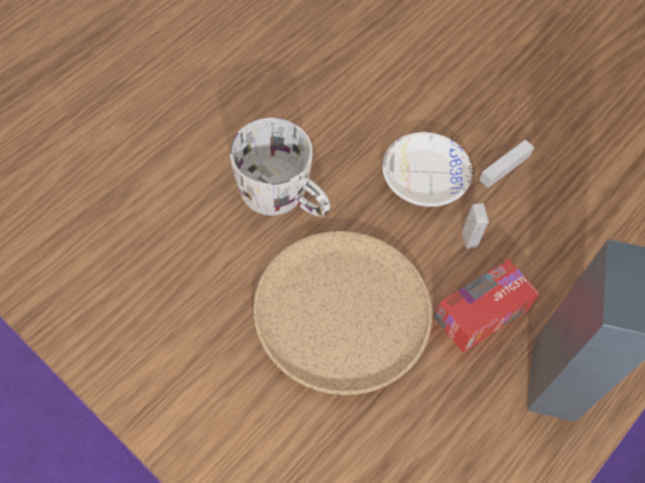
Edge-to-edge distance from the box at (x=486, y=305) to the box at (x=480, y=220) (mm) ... 35
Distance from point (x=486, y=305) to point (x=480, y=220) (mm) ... 80
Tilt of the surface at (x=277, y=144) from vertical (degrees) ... 7
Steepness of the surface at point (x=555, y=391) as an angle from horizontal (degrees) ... 90
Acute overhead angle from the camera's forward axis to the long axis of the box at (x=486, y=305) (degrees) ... 51
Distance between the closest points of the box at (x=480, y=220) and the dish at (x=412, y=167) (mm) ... 28
